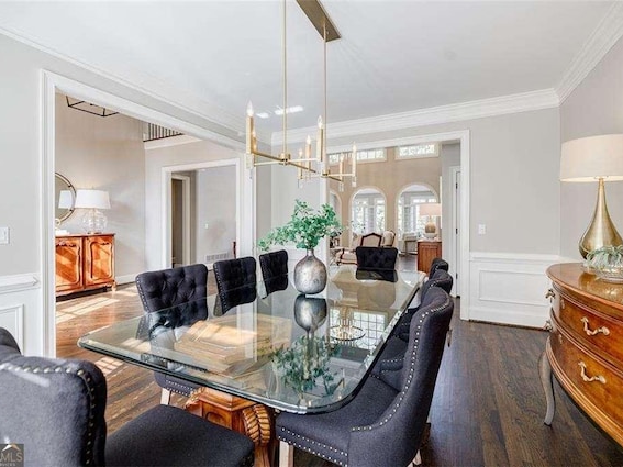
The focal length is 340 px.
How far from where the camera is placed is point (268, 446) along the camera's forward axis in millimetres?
1352

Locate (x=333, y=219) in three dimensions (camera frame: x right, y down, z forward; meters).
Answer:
(0.15, -0.10, 2.38)

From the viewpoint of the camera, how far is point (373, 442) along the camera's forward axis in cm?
108

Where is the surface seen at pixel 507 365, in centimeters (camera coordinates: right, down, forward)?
(163, 110, 283)

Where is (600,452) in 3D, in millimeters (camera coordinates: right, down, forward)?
(1523, 1153, 1797)

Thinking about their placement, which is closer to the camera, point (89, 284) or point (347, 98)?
point (347, 98)

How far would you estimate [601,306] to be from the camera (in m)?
1.13

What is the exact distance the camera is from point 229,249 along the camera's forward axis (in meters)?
8.36

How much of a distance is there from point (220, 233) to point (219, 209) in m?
0.59

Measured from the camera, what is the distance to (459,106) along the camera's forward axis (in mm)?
3962

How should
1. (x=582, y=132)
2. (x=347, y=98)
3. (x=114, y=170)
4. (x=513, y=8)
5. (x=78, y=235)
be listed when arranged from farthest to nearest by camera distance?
(x=114, y=170) → (x=78, y=235) → (x=347, y=98) → (x=582, y=132) → (x=513, y=8)

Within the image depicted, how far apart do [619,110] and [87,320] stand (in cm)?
531

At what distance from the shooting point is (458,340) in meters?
3.44

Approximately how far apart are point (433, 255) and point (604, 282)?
4.81m

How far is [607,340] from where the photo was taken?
3.65 feet

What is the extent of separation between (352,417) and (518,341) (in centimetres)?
286

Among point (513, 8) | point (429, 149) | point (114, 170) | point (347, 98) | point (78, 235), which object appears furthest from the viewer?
point (429, 149)

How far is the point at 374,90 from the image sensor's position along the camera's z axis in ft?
11.6

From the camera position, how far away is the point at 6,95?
2.20 meters

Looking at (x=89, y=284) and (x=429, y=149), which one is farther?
(x=429, y=149)

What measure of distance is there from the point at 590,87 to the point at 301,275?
113 inches

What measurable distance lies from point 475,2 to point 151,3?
207 centimetres

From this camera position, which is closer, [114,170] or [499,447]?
[499,447]
